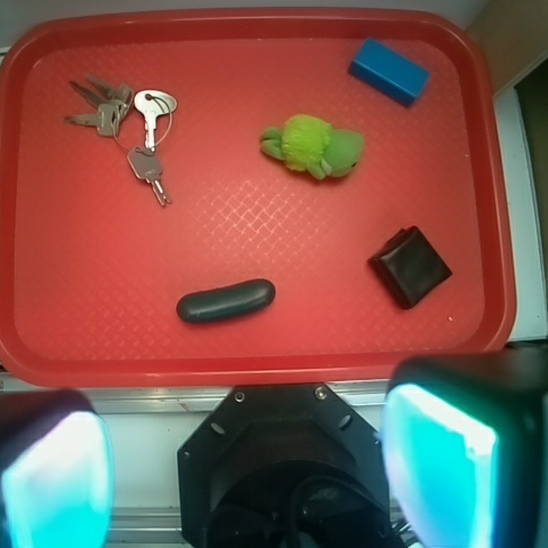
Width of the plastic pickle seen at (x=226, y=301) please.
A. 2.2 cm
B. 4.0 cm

A.

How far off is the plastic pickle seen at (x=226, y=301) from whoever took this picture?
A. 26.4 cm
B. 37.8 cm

A.

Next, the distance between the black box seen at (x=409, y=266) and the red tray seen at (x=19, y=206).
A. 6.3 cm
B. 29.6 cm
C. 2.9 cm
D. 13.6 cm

B.

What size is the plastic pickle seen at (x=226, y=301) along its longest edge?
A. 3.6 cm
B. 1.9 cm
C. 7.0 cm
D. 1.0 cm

C.

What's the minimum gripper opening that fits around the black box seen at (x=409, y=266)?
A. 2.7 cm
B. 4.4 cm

B.

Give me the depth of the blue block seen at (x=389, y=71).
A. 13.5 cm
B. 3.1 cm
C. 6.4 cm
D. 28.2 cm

D.

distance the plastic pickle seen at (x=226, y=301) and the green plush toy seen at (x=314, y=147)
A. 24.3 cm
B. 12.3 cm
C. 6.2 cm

B.

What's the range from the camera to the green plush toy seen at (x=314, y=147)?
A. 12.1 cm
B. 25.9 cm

B.

